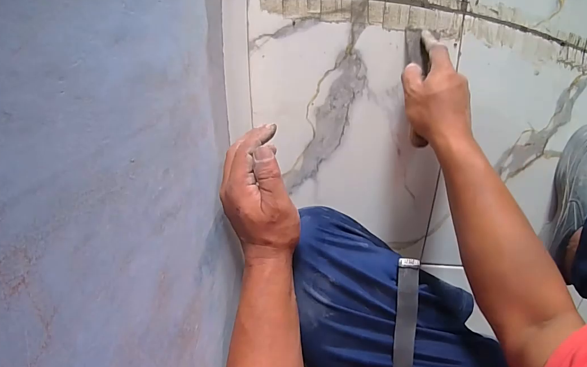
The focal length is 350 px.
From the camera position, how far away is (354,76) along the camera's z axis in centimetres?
44.6

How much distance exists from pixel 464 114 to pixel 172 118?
11.71 inches

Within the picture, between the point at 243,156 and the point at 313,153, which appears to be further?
the point at 313,153

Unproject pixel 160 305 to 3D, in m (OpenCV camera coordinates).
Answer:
(-0.103, 0.087, 0.237)

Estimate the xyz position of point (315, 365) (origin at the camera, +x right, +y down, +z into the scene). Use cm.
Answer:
(2.0, 21.9, 38.2)

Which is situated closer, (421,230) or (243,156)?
(243,156)

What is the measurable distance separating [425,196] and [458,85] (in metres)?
0.196

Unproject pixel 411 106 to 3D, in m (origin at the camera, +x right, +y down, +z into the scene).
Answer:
(0.130, -0.090, 0.373)

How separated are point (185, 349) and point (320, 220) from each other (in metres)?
0.201

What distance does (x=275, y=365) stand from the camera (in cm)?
29.6

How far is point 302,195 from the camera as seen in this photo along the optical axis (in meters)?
0.519

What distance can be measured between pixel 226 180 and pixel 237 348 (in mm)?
165

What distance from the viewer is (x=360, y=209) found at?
0.512m

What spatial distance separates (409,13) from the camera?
0.406 metres

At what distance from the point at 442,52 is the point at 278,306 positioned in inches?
13.26

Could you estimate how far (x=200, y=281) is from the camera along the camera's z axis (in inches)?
12.31

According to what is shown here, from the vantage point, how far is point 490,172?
1.043 ft

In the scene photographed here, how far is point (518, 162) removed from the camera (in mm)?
448

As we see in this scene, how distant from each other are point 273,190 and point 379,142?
0.213m

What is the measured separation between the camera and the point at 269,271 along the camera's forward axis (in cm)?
32.8
